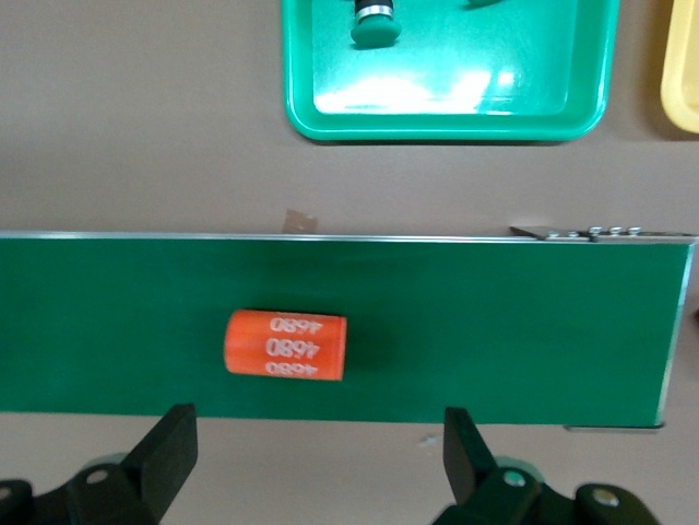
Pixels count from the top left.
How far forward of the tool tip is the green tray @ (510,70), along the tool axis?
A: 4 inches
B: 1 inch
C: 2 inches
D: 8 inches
D
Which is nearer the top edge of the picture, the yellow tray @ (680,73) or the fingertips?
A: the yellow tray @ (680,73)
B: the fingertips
A
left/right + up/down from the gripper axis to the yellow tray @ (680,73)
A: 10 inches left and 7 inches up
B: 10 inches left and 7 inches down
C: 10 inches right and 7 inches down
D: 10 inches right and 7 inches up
D
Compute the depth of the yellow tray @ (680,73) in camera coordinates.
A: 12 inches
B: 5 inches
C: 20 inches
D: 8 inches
A
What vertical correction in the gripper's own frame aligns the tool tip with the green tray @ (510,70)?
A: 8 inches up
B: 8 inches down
A
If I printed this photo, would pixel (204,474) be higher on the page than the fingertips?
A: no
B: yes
A
